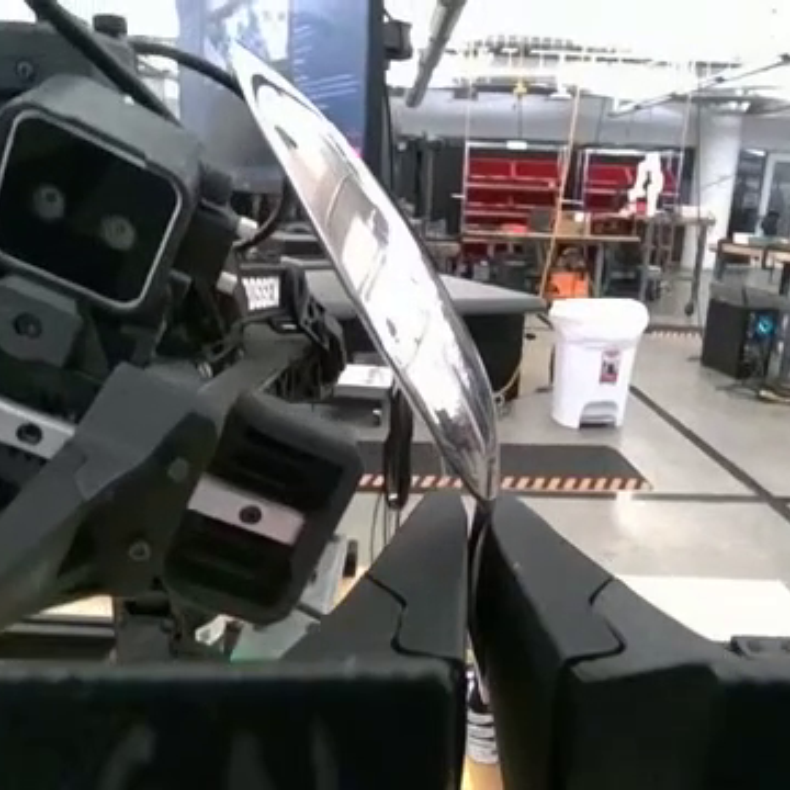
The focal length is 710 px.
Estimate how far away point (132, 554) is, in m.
0.168
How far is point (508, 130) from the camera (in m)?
4.971
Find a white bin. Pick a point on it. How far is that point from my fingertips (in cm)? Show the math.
Where the fingertips would meet: pixel (467, 519), depth ≈ 10.9 cm
White bin: pixel (593, 360), depth ≈ 342.5 cm
Forward = object depth - fingertip depth = 342.5 - 10.9 = 331.6 cm
Right of the fingertips ≈ 93.6 cm
Down from the fingertips ≈ -20.5 cm
Distance = √(forward² + right² + down²) = √(331.6² + 93.6² + (-20.5)²) = 345.2 cm
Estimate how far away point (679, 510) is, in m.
2.669
